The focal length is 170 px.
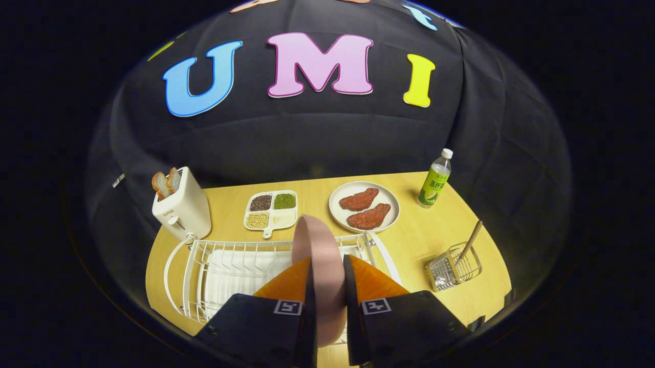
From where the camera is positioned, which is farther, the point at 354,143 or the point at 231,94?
the point at 354,143

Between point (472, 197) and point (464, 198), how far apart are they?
0.052 metres

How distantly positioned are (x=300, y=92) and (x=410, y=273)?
642 millimetres

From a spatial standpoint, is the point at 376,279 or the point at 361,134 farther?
the point at 361,134

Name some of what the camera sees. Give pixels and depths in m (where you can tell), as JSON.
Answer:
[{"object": "toaster", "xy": [181, 207]}, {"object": "pink plate", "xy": [320, 255]}, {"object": "round plate", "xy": [364, 207], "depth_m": 0.449}, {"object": "divided tray", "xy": [270, 209], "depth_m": 0.435}, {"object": "spoon", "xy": [471, 240]}, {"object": "white dish rack", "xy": [225, 271], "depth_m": 0.281}]

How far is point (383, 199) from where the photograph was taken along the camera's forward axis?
48.2cm

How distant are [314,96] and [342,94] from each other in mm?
94

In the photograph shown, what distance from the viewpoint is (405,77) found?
45.3cm

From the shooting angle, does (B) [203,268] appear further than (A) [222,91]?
No

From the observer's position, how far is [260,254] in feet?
1.077

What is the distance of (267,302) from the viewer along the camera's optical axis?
0.209 ft

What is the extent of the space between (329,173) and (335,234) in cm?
34.4

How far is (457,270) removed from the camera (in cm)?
20.3

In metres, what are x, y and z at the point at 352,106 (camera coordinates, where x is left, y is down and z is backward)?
(-0.073, -0.336, -0.508)

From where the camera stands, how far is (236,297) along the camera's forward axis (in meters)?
0.062

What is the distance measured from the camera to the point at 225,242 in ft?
0.919

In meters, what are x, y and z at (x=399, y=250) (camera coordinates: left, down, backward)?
(-0.161, 0.162, -0.351)

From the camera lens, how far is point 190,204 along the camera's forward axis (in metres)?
0.293
